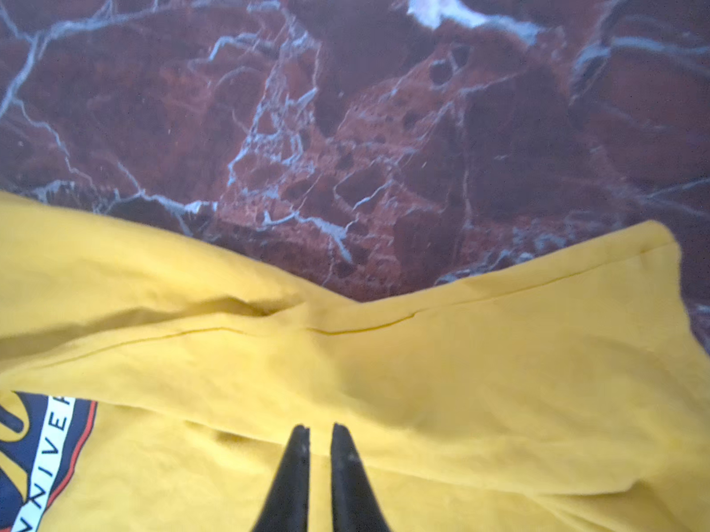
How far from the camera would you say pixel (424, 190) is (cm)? ~15.4cm
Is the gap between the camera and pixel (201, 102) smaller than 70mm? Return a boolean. false
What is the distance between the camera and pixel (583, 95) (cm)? ~15.5cm
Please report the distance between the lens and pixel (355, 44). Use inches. ~6.2in
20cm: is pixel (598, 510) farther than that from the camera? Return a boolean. false
